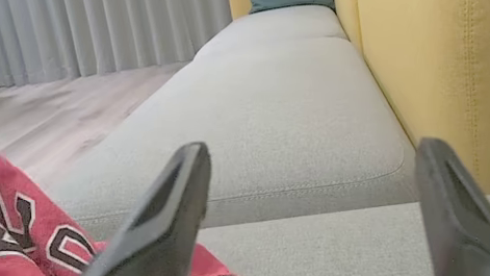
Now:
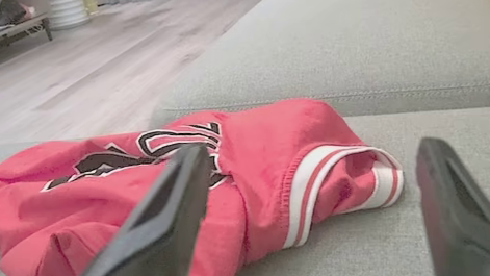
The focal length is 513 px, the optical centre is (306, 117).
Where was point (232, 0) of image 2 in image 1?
[137, 80]
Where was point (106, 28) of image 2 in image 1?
out of view
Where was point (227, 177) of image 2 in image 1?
out of view
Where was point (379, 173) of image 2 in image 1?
out of view
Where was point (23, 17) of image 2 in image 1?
out of view
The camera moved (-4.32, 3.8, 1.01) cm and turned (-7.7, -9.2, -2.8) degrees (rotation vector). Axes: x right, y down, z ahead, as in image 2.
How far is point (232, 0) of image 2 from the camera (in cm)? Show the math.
In image 1: (137, 80)
Lens distortion: small
With the camera's turn undone = (137, 80) rotated by (7.7, 9.2, 2.8) degrees = (226, 6)
Disparity in x = 226 - 232 = -6 px, too small to triangulate
Depth ≈ 340.8 cm
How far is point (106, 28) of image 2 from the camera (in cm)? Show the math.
In image 1: out of view, so can't triangulate
Depth ≈ 318.0 cm
